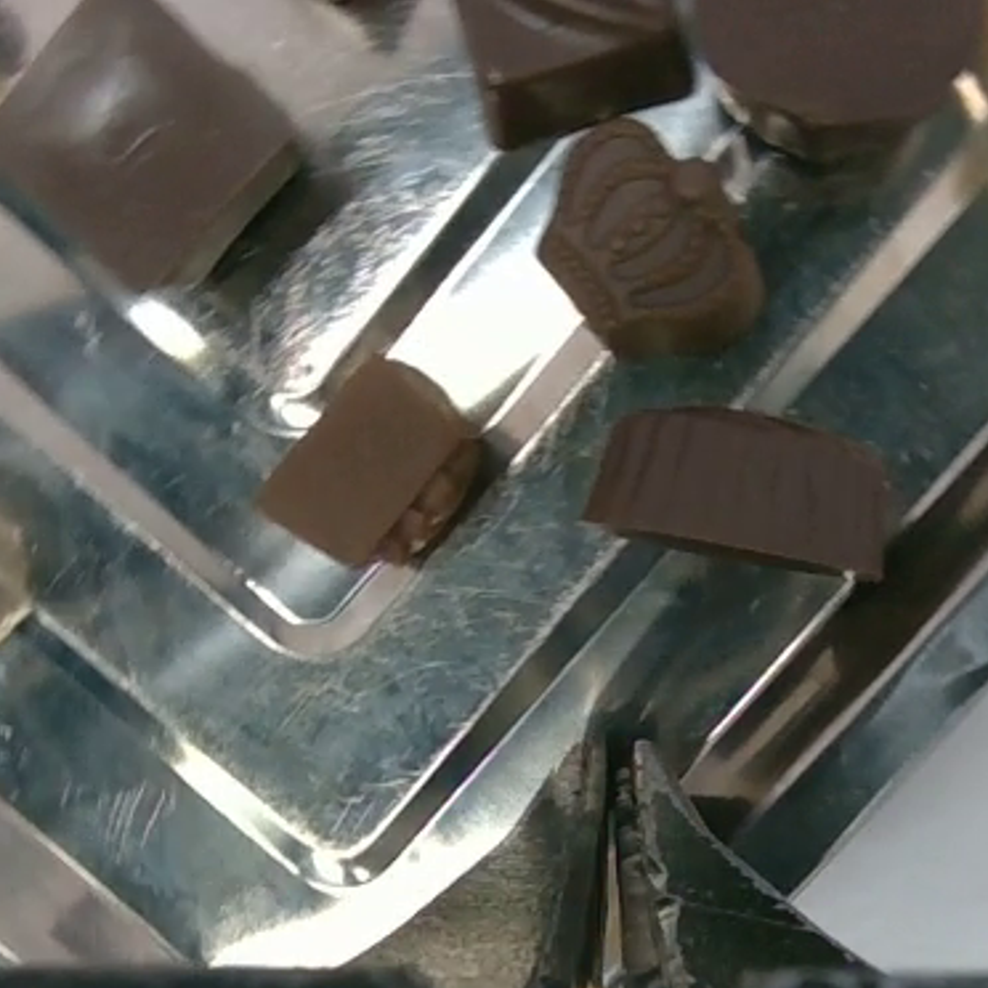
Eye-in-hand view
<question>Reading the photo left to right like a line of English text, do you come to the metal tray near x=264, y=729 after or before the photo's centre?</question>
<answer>Before</answer>
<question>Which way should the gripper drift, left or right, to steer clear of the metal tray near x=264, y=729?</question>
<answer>Right</answer>
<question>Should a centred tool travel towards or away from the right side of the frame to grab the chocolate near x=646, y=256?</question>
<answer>Towards</answer>
